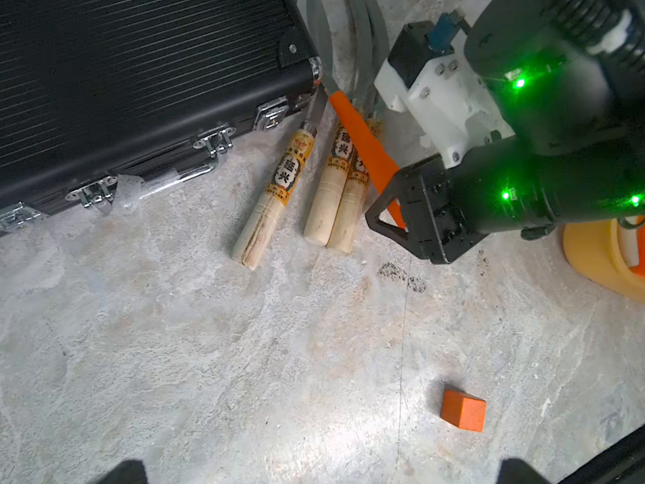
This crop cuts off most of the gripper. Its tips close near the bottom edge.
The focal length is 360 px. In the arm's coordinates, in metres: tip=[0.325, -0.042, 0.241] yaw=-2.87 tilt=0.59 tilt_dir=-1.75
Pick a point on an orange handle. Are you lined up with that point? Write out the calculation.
Orange handle: pixel (381, 167)
Going straight down, the gripper lands at: (248, 344)
Error right in the image ≈ 0.111 m
Error up in the image ≈ 0.146 m
Image right, in the arm's axes = (cos(yaw), sin(yaw)) = (cos(-2.87), sin(-2.87)) = (-0.963, -0.268)
Image up, in the arm's axes = (-sin(yaw), cos(yaw)) = (0.268, -0.963)
Move = error right × image right + error up × image up = 0.111 × (-0.963, -0.268) + 0.146 × (0.268, -0.963) = (-0.068, -0.170) m
Goal = tip + move = (0.325, -0.042) + (-0.068, -0.170) = (0.257, -0.212) m
Length of the move = √((-0.068)² + (-0.170)²) = 0.183 m
Lined up (within 0.02 m)? 0.183 ≥ 0.02, so no
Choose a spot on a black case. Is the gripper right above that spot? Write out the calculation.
Black case: pixel (21, 72)
Going straight down, the gripper lands at: (248, 344)
Error right in the image ≈ -0.147 m
Error up in the image ≈ 0.176 m
Image right, in the arm's axes = (cos(yaw), sin(yaw)) = (cos(-2.87), sin(-2.87)) = (-0.963, -0.268)
Image up, in the arm's axes = (-sin(yaw), cos(yaw)) = (0.268, -0.963)
Move = error right × image right + error up × image up = -0.147 × (-0.963, -0.268) + 0.176 × (0.268, -0.963) = (0.189, -0.130) m
Goal = tip + move = (0.325, -0.042) + (0.189, -0.130) = (0.514, -0.172) m
Length of the move = √(0.189² + (-0.130)²) = 0.229 m
Lined up (within 0.02 m)? 0.229 ≥ 0.02, so no
